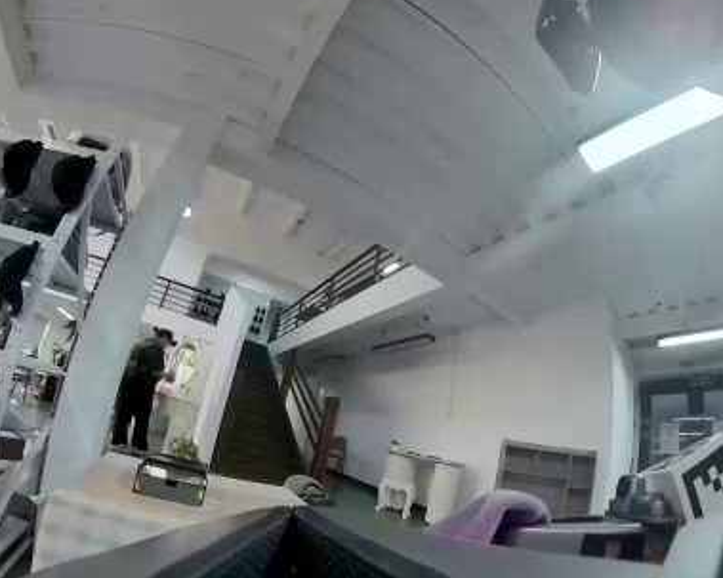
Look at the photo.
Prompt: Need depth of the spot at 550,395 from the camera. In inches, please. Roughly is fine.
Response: Close to 106in.

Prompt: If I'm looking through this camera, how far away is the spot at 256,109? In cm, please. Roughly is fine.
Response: 180cm.

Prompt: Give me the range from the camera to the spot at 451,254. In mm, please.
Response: That's 2784mm.

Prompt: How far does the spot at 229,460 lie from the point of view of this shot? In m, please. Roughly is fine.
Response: That's 2.79m.

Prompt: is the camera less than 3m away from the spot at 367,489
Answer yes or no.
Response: no

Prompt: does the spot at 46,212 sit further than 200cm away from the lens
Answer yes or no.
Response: no

